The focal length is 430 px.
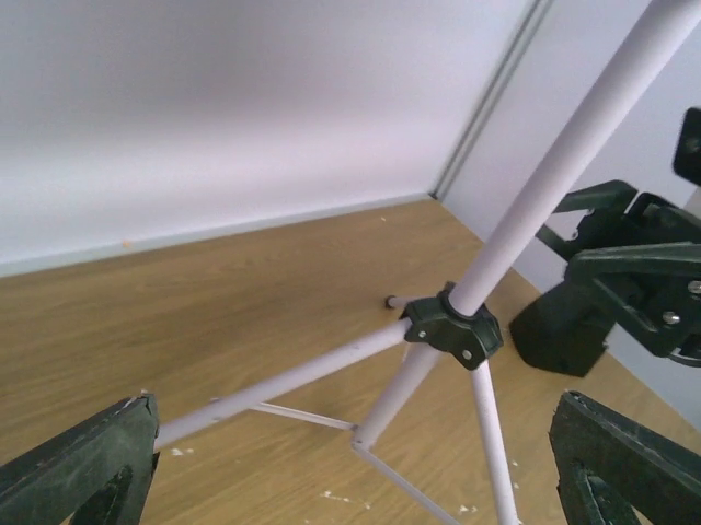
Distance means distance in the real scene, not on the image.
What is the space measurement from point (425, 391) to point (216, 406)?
0.999ft

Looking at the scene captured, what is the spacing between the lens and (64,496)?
66 millimetres

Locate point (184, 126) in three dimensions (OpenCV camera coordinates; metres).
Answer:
(-0.190, -0.163, 0.493)

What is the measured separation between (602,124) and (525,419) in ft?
1.46

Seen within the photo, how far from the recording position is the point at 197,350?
45.9 centimetres

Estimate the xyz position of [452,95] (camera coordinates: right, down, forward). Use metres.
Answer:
(0.184, -0.304, 0.758)

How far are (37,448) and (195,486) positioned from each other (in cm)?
34.4

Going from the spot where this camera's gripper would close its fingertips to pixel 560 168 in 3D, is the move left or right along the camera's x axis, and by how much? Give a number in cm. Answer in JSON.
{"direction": "right", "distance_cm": 10.0}

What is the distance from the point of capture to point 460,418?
0.51m

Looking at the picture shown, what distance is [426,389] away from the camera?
521 millimetres

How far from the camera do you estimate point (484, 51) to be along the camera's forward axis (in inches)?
28.57

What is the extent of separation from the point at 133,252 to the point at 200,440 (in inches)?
10.62

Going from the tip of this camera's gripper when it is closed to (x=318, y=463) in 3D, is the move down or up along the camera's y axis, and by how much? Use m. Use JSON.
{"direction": "down", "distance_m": 0.155}

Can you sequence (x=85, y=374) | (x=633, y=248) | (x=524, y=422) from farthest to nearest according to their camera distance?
(x=524, y=422)
(x=85, y=374)
(x=633, y=248)

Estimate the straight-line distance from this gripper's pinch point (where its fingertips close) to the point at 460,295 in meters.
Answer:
0.18

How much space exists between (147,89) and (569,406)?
484 mm

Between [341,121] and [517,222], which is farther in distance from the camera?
[341,121]

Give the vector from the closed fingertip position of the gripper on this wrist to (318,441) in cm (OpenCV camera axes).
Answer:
(-3.1, 14.0, 33.3)

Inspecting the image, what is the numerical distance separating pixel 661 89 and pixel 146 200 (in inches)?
28.89

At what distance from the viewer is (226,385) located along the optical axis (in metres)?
0.44

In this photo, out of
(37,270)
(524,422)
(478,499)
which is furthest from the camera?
(524,422)

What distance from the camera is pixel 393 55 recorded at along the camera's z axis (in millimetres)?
610

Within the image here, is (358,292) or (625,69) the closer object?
(625,69)

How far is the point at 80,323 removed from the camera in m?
0.44

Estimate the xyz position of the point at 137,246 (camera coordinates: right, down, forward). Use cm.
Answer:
(-27.4, -2.6, 55.3)

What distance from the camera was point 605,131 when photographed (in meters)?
0.19

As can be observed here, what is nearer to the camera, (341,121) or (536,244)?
(341,121)
